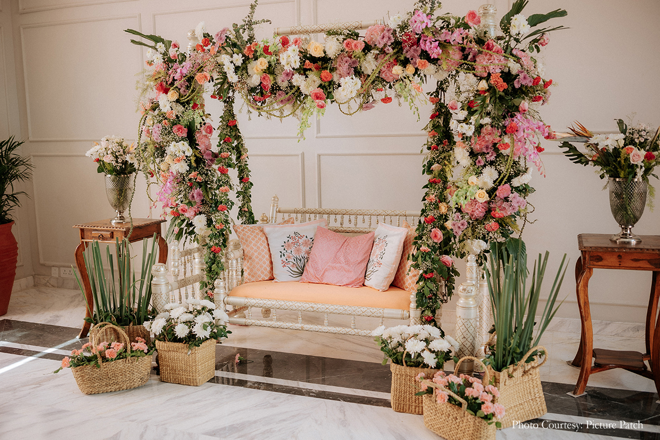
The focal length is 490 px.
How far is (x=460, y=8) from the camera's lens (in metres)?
4.11

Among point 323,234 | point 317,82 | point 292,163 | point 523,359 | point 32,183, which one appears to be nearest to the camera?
point 523,359

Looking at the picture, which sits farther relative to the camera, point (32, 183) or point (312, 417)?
point (32, 183)

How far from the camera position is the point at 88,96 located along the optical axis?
5.30 metres

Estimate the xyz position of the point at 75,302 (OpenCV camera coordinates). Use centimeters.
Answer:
(-264, 85, 512)

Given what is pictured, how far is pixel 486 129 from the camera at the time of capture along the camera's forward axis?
2865 millimetres

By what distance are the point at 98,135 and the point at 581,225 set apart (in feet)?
15.8

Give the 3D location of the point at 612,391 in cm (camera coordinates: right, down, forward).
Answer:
(177, 108, 311)

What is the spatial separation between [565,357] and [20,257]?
5.64 meters

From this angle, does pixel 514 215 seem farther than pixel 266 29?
No

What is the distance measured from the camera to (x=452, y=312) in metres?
4.41

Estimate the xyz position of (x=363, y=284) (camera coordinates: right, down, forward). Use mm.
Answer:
(246, 481, 3662)

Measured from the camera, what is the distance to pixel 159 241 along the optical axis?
15.0 feet

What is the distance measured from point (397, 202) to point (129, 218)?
8.02ft

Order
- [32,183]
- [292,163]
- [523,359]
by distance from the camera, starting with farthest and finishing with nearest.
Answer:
[32,183] → [292,163] → [523,359]

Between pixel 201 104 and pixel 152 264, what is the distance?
1230 mm

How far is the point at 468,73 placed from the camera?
2.89 metres

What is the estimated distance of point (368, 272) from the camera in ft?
11.9

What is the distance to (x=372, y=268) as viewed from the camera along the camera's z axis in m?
3.60

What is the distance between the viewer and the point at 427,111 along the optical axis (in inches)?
171

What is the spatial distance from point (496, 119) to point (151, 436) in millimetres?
2613

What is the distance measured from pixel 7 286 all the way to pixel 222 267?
251 centimetres

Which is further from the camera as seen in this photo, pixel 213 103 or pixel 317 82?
pixel 213 103
